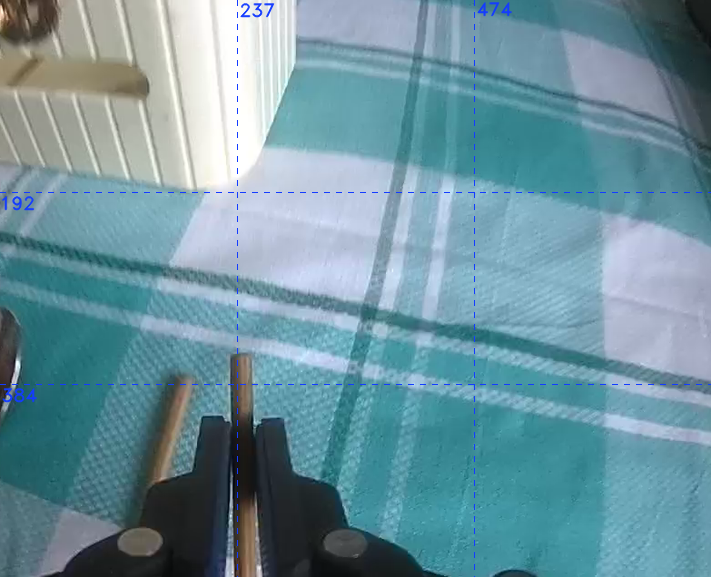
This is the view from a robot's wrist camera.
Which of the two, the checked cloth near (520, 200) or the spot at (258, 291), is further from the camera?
The checked cloth near (520, 200).
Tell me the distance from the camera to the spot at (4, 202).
Somewhere near 21.7 cm.
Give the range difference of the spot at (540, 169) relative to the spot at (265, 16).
Around 5.9 cm deeper.
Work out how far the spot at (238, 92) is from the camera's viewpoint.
Approximately 20.0 cm.
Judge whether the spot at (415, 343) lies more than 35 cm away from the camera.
No.
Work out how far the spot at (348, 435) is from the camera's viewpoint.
Looks like 18.1 cm.
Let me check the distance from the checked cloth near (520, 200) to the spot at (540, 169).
Around 2.8 cm.
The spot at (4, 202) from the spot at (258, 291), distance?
roughly 13.0 cm
